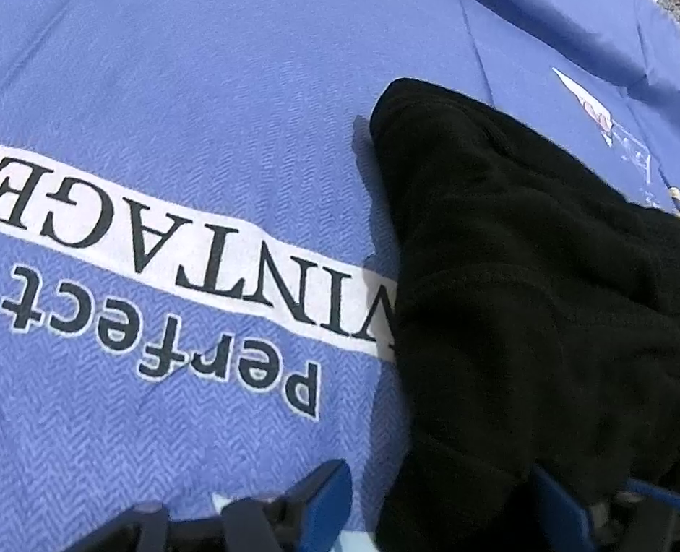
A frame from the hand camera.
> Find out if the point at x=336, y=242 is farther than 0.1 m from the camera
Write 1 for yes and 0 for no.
1
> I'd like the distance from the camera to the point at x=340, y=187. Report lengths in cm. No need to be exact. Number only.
22
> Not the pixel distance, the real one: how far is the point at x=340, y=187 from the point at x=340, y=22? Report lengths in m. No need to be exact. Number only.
0.16
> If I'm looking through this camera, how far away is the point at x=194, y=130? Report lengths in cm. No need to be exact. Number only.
20
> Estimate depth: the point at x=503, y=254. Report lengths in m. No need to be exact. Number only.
0.18
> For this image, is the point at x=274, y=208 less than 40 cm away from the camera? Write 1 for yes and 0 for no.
1
